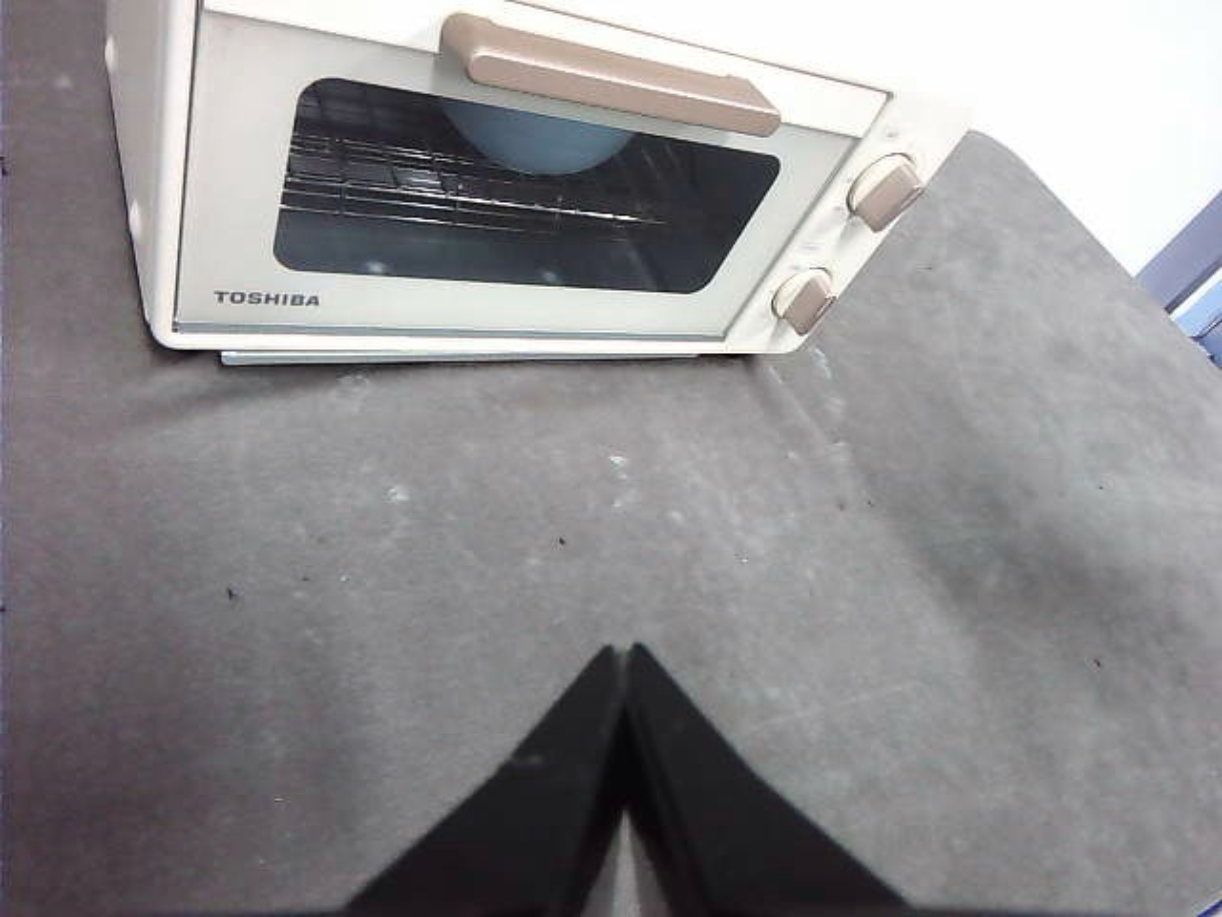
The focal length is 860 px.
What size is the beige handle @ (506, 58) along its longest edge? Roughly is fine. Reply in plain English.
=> I make the beige handle @ (506, 58) about 135 millimeters.
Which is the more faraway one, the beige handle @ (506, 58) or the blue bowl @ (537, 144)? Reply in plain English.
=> The blue bowl is farther.
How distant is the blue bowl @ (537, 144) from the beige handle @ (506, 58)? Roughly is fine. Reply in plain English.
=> Straight line: 73 millimeters.
